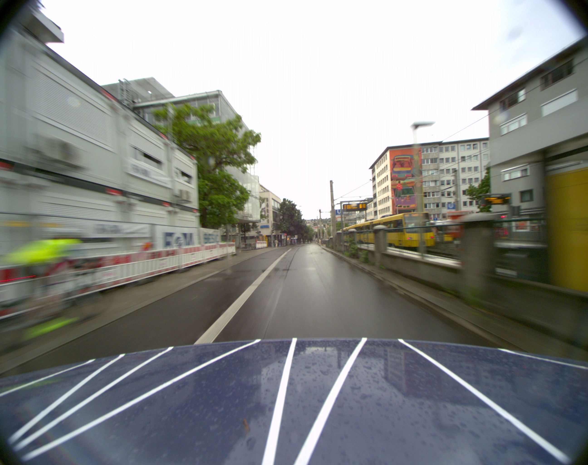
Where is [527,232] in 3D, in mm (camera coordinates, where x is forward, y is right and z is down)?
(2936, 3312, -35)

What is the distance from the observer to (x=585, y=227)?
252 centimetres

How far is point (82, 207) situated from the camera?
5.21 m

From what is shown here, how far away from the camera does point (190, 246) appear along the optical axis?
10.2 meters

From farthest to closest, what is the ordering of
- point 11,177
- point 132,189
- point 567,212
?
point 132,189 → point 11,177 → point 567,212

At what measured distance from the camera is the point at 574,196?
2.63 meters

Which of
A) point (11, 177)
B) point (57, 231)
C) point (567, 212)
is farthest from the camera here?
point (57, 231)

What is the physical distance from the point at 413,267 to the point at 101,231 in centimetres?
844

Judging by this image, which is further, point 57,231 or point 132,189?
point 132,189

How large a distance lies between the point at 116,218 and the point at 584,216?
964 centimetres

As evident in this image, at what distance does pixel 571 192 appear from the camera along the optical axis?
2634 millimetres

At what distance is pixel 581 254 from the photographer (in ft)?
8.46

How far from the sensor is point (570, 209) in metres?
2.66

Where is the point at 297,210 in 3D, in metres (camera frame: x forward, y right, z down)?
(62.78, 0.79, -7.28)

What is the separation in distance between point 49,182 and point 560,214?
9.15 metres

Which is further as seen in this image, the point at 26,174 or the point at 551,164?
the point at 26,174

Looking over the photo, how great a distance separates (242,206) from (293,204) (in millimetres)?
39247

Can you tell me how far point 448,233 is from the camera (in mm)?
4370

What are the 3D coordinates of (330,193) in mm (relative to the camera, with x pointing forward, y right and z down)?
(19457, 3365, -3914)

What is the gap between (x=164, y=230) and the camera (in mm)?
8248

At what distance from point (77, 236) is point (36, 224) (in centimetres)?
104

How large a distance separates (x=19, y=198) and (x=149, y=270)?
12.0 feet

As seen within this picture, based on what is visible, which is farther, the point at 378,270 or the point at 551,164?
the point at 378,270
